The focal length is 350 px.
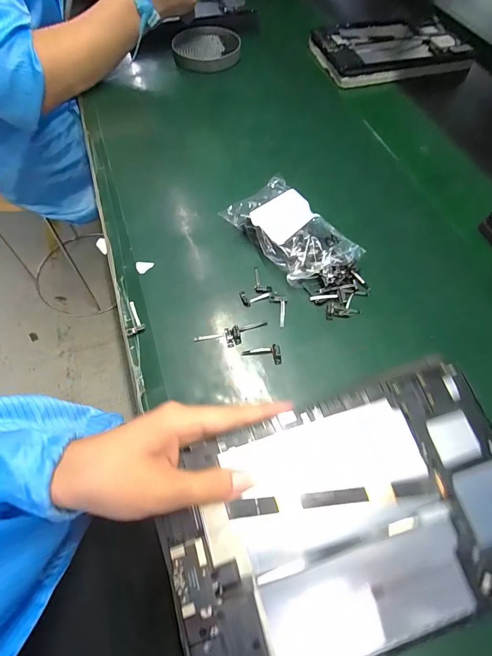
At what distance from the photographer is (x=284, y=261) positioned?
1.196 ft

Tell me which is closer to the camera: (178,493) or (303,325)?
(178,493)

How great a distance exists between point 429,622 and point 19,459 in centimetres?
26.9

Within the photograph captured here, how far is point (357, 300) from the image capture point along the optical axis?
35.8 centimetres

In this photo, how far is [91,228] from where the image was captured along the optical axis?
4.333ft

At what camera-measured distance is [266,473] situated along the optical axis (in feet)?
0.796

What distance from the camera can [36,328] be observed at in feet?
3.826

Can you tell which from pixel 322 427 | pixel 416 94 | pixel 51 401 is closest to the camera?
pixel 322 427

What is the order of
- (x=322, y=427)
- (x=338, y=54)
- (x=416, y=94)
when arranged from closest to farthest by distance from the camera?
1. (x=322, y=427)
2. (x=338, y=54)
3. (x=416, y=94)

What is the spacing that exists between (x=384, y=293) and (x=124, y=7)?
1.759ft

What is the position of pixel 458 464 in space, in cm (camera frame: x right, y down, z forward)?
(15.1, 9.7, 25.0)

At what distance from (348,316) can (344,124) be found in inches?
17.44

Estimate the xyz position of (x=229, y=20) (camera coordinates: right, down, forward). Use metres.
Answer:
(-0.030, -0.557, 0.636)

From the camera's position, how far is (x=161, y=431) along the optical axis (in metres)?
0.225

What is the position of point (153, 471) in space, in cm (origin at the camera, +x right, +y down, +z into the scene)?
(-5.7, 8.9, 21.7)

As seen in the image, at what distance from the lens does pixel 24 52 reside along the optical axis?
0.471 m

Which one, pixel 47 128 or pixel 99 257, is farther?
pixel 99 257

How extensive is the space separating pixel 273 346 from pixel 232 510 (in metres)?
0.146

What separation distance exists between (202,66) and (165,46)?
4.21 inches

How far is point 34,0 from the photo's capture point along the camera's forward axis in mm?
528

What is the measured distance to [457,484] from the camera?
244 millimetres

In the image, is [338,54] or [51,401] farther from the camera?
[338,54]

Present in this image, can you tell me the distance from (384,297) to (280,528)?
258 mm
